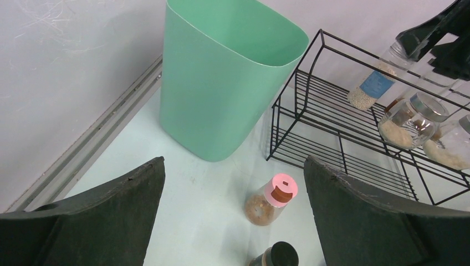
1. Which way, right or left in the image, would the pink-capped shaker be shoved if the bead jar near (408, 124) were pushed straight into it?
left
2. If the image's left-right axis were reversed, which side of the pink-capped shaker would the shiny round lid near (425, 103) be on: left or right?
left
